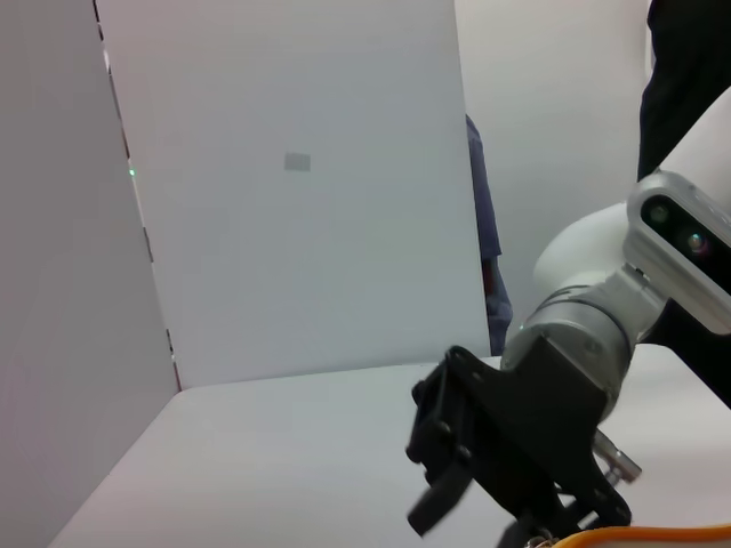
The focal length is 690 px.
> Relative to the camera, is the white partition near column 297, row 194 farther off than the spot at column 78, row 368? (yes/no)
Yes
